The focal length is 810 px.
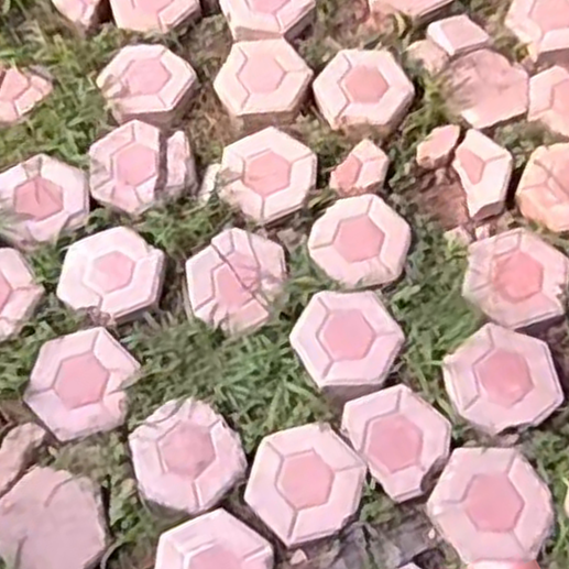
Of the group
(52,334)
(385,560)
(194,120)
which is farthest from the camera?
(194,120)

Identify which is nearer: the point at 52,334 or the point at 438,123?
the point at 52,334

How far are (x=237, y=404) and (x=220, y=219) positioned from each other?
0.380 m

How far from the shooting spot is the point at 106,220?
1651 mm

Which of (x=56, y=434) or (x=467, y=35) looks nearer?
(x=56, y=434)

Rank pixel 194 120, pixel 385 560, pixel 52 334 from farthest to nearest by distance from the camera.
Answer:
1. pixel 194 120
2. pixel 52 334
3. pixel 385 560

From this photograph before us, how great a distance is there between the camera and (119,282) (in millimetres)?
1591

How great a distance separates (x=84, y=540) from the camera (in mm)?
1422

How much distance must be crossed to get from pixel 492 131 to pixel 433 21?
310 millimetres

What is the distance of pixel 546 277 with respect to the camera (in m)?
1.565

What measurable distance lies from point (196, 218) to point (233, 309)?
211mm

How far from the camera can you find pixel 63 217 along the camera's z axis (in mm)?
1646

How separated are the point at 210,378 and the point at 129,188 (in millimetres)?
431

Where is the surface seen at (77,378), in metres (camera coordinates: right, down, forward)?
(-0.388, 0.175, 1.520)

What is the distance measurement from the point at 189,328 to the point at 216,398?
0.151 meters

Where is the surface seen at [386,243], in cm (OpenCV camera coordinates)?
(20.5, -8.2, 162.6)

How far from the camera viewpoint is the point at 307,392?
153.4cm

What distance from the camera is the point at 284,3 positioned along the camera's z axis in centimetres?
180.9

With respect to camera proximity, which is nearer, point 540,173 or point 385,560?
point 385,560

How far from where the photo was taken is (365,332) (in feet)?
5.128

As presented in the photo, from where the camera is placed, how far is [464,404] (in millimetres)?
1511

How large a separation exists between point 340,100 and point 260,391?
652 millimetres

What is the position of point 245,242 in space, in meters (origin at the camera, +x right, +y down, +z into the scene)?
(-0.078, -0.085, 1.633)
